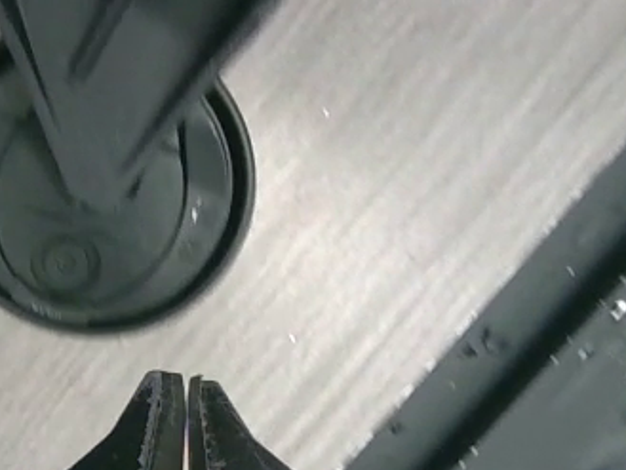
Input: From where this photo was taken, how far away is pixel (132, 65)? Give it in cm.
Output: 15.7
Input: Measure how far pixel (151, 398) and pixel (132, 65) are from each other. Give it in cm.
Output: 7.3
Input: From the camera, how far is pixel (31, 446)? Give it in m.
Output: 0.297
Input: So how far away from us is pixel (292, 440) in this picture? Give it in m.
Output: 0.324
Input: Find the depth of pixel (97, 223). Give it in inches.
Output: 7.4
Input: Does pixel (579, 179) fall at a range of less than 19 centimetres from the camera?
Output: no
